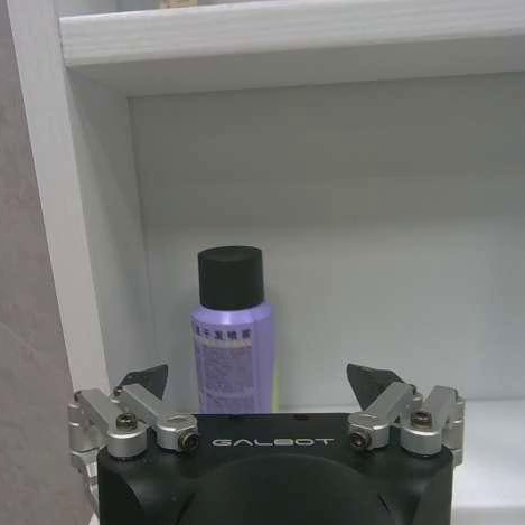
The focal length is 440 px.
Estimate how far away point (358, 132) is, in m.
0.252
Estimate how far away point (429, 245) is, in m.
0.267
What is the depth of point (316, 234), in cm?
26.8
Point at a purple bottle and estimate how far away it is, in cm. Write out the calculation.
Location: (232, 324)
Edge pixels: (193, 331), (273, 328)
Size in the image = √((273 − 193)² + (331 − 328)²) = 80 px
Physical size ≈ 4.0 cm
Depth = focal length × physical size / size in the image = 440 × 4.0 / 80 = 22.0 cm
